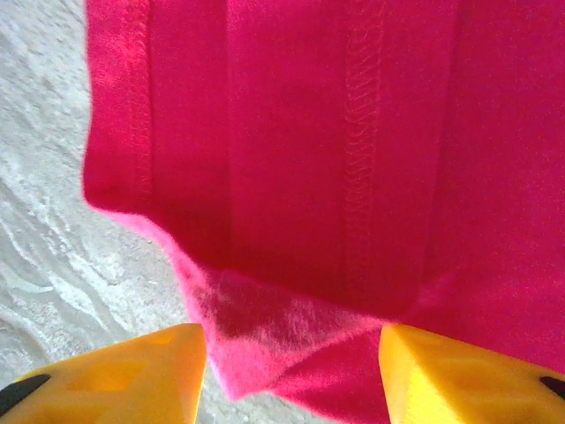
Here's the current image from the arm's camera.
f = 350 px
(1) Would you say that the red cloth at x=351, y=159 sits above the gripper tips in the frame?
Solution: yes
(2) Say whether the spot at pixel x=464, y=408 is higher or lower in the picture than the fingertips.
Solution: lower
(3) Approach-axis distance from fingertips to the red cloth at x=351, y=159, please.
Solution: 0.016 m
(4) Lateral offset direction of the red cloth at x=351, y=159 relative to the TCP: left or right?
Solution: right
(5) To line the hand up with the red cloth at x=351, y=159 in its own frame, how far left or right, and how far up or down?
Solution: right: 0.015 m, up: 0.046 m
